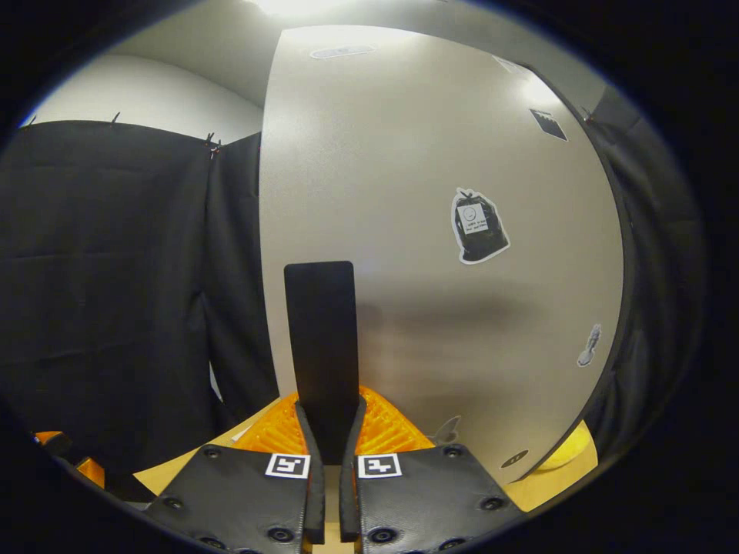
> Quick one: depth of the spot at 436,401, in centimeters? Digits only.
15.1
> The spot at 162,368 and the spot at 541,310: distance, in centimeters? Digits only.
67.8
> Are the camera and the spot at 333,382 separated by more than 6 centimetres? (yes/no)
Yes
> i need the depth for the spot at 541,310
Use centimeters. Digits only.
14.2
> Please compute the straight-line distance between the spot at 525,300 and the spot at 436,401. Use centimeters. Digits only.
10.0
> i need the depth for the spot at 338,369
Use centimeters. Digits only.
11.3
